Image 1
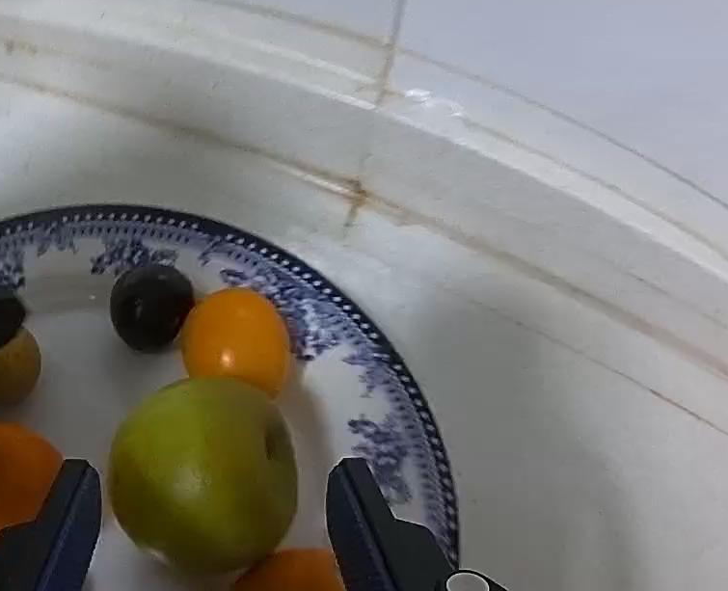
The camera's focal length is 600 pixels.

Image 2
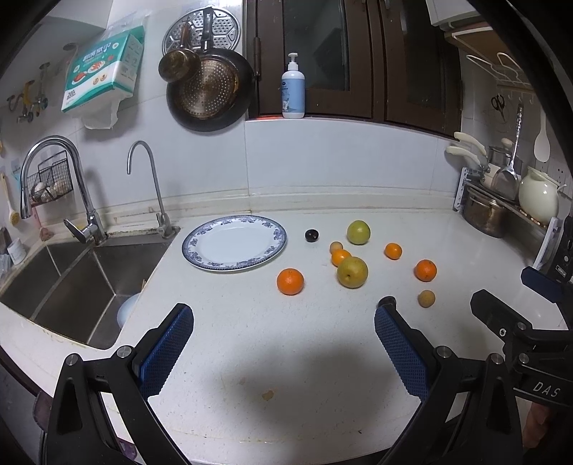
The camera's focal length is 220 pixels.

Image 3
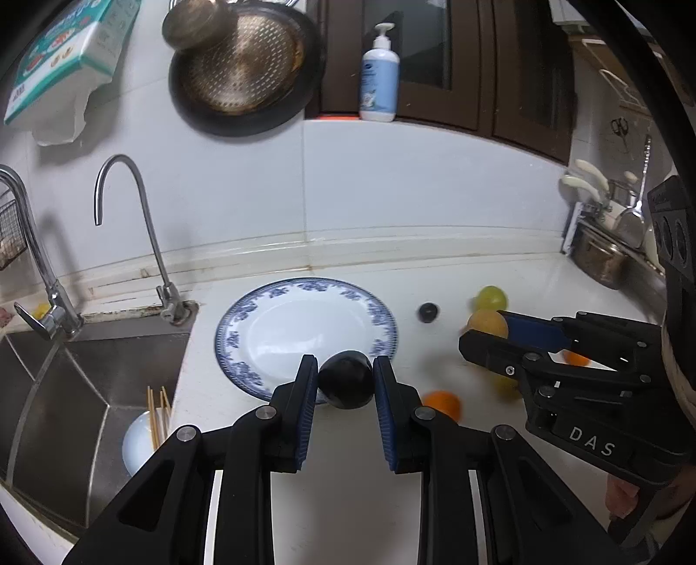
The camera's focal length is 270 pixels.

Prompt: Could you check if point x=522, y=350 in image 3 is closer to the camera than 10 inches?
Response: yes

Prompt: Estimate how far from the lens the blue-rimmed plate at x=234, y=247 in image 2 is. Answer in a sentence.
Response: It's 17.6 inches away.

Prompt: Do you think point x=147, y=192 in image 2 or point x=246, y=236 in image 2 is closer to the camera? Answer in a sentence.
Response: That's point x=246, y=236 in image 2.

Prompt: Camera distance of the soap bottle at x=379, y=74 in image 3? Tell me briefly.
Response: Roughly 12.3 inches from the viewpoint.

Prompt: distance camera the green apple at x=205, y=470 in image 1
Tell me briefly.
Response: About 4.8 inches.

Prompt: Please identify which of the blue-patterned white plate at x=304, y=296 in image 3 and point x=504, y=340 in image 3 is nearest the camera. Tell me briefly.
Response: Looks like point x=504, y=340 in image 3.

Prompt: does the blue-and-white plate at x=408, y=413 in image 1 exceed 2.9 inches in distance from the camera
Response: yes

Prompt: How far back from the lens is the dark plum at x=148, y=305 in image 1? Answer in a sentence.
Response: The camera is 6.8 inches from the dark plum at x=148, y=305 in image 1.

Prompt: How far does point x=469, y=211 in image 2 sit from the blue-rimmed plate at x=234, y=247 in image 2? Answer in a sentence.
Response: It comes to 28.9 inches.

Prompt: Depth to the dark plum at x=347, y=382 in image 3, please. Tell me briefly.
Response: Close to 4.7 inches.

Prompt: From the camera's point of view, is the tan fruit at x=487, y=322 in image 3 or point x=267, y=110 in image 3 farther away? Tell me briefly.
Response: Probably point x=267, y=110 in image 3.

